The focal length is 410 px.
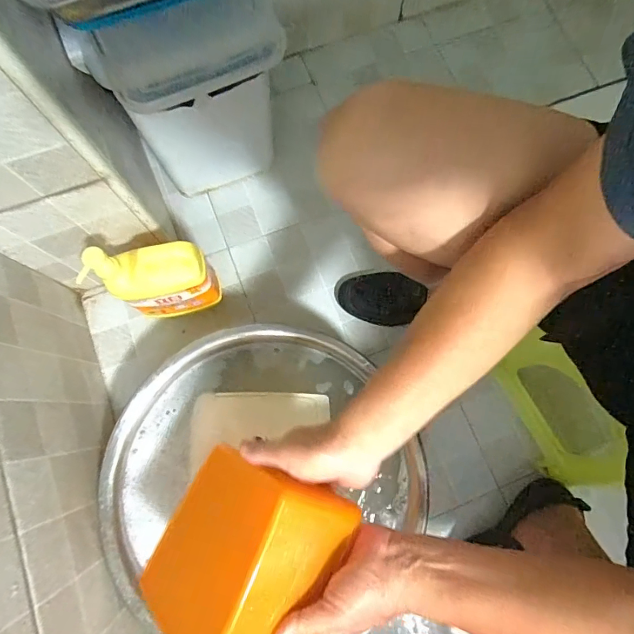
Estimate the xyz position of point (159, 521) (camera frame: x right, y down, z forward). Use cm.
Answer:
(-22.1, 28.8, 57.8)

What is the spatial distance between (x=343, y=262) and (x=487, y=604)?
58.0cm

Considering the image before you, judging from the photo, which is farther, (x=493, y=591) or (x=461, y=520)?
(x=461, y=520)

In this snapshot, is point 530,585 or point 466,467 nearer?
point 530,585

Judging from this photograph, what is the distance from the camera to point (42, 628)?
420 millimetres

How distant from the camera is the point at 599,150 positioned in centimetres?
29.2

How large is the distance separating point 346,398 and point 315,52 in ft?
2.344

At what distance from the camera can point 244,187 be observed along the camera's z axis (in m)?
0.831

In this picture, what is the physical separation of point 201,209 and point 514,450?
0.727 meters

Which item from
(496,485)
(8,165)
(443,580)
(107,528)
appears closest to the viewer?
(443,580)

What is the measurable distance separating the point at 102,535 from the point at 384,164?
58.6cm

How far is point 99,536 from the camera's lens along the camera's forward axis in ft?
1.808

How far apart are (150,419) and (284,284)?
0.340 meters

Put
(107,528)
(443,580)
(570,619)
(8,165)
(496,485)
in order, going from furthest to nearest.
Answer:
1. (496,485)
2. (107,528)
3. (8,165)
4. (443,580)
5. (570,619)

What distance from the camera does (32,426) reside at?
0.522 meters

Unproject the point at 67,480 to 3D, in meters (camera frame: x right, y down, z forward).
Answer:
(-0.333, 0.218, 0.548)

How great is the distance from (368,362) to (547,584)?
0.346 meters

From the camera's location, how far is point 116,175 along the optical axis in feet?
1.771

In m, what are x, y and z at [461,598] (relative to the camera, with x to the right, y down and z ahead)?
(0.118, 0.228, 0.333)

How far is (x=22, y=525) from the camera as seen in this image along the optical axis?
0.441m

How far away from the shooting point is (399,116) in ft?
1.144

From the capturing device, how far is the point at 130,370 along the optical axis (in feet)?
2.460

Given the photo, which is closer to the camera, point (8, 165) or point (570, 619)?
point (570, 619)
